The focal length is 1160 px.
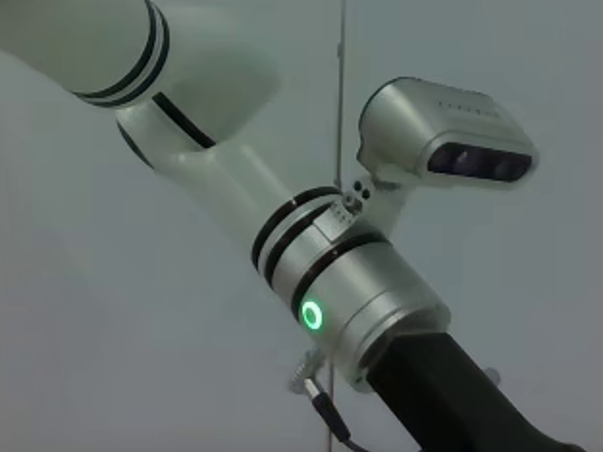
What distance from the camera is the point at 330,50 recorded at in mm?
782

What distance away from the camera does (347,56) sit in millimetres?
783

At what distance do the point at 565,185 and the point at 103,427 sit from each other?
14.26 inches

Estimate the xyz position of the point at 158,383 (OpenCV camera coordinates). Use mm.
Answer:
(-99, 110, 825)

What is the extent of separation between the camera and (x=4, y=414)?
2.713ft

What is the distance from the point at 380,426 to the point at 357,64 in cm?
25.7

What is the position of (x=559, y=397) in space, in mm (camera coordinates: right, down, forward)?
(180, 119, 831)

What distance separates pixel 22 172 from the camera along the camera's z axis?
79.2cm

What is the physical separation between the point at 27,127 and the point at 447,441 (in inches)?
15.83

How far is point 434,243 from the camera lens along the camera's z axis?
31.84 inches

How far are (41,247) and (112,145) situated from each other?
0.284 ft

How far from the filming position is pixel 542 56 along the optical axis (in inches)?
30.75

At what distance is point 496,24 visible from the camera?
30.60 inches

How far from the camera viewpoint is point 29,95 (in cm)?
78.1

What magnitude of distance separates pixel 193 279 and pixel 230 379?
7.6 cm

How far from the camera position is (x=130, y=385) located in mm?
825

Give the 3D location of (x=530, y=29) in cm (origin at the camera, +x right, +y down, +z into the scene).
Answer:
(15.4, -13.2, 77.8)

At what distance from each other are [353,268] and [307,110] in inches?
10.03
